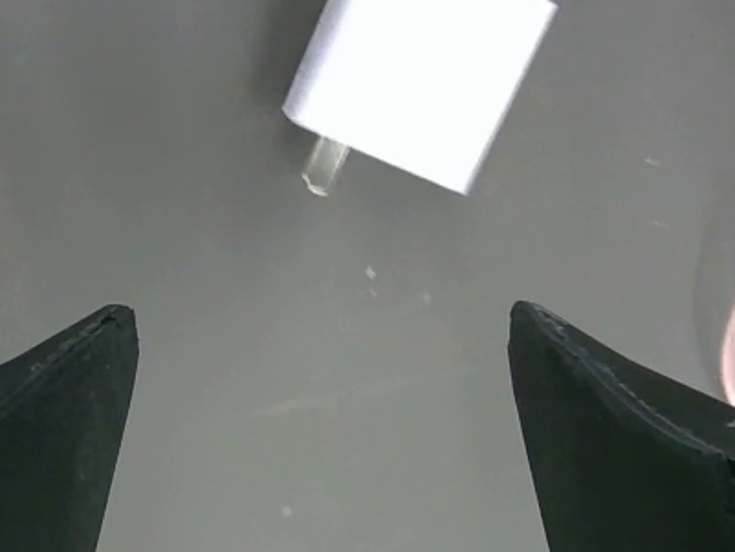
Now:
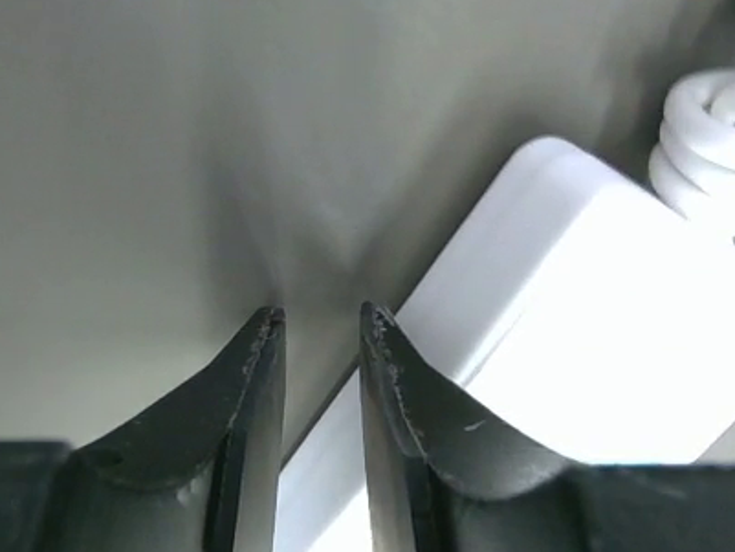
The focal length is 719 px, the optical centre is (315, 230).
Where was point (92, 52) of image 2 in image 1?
out of view
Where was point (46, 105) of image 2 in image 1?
out of view
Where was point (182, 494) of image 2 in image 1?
on the gripper
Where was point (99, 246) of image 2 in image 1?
out of view
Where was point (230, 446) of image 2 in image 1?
on the gripper
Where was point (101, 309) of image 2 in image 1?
out of view
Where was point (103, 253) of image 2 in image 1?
out of view
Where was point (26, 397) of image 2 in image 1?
out of view
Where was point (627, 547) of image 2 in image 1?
on the gripper
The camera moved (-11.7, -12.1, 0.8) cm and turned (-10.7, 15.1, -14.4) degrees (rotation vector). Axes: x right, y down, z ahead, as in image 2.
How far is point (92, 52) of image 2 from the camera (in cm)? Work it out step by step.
In image 1: out of view, so can't triangulate
Estimated depth ~ 11.3 cm
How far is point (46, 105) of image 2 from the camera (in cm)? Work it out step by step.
In image 1: out of view, so can't triangulate
Estimated depth ~ 11.5 cm
